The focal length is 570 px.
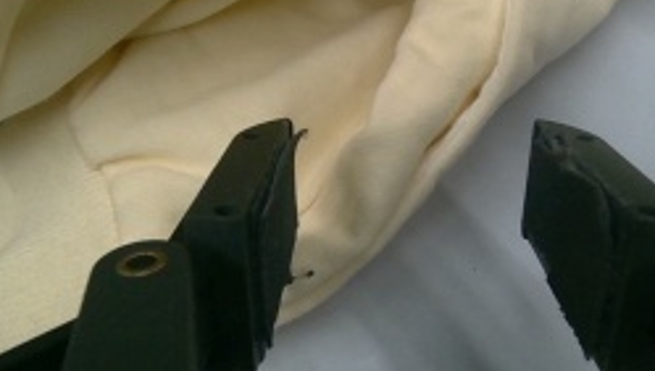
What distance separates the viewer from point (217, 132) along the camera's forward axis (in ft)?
0.44

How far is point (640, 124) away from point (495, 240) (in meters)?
0.04

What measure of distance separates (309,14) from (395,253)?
68 millimetres

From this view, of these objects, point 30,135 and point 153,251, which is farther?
point 30,135

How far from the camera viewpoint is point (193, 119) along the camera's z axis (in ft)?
0.45

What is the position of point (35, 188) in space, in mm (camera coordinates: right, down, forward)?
(-73, 0, 149)

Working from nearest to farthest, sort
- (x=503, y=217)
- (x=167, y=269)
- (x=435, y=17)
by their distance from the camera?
(x=167, y=269), (x=435, y=17), (x=503, y=217)

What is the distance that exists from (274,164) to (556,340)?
67 mm

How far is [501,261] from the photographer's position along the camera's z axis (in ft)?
0.40

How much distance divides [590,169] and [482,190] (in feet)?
0.19

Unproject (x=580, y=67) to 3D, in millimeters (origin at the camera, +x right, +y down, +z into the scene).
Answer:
(62, -29, 135)

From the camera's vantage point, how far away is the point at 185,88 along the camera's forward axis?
0.472 ft

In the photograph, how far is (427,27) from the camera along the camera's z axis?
100mm

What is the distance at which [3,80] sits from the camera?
0.12 meters

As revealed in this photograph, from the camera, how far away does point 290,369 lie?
122 millimetres

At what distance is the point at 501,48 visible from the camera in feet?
0.33

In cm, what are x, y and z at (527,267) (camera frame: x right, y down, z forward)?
(4.2, 1.7, 11.9)

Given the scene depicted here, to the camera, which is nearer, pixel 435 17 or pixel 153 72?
pixel 435 17

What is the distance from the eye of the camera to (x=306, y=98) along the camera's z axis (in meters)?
0.13

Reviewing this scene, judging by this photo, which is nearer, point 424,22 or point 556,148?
point 556,148

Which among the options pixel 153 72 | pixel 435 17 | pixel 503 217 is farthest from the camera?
pixel 153 72

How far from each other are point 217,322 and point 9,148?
11.1 centimetres

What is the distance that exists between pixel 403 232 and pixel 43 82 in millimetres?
87
